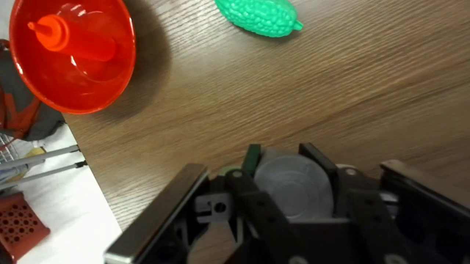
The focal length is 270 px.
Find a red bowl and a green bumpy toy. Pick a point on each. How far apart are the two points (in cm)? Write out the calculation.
Red bowl: at (79, 84), depth ~ 35.0 cm
Green bumpy toy: at (266, 17), depth ~ 27.6 cm
Gap in the image plane ~ 24.2 cm
Depth gap = 35.0 - 27.6 = 7.4 cm
Straight-line distance = sqrt(gap in the image plane**2 + depth gap**2) = sqrt(24.2**2 + 7.4**2) = 25.3 cm
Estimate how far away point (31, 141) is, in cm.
113.2
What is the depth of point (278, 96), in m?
0.329
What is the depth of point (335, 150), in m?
0.330
